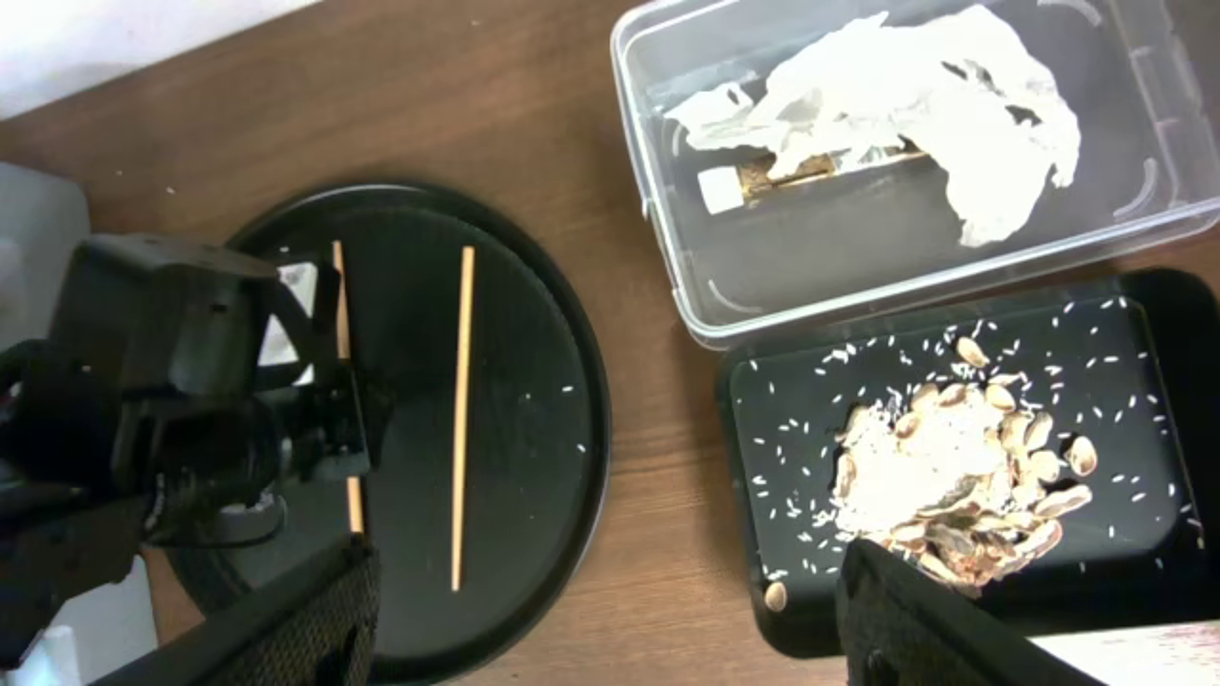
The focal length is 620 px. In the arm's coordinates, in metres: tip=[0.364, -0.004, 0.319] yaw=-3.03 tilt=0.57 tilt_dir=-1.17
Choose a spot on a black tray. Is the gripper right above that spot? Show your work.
Black tray: at (1129, 578)
Going straight down, the gripper lands at: (694, 450)
Offset right in the image ≈ 0.251 m
Offset up in the image ≈ -0.070 m
Image right, in the arm's axes = (cos(yaw), sin(yaw)) = (cos(-3.03), sin(-3.03)) = (-0.994, -0.111)
Image up, in the arm's axes = (-sin(yaw), cos(yaw)) = (0.111, -0.994)
Move = offset right × image right + offset up × image up = 0.251 × (-0.994, -0.111) + (-0.070) × (0.111, -0.994) = (-0.257, 0.042) m
Goal = tip + move = (0.364, -0.004) + (-0.257, 0.042) = (0.107, 0.038) m
Length of the move = √((-0.257)² + 0.042²) = 0.260 m
Lined up (within 0.02 m)? 0.260 ≥ 0.02, so no
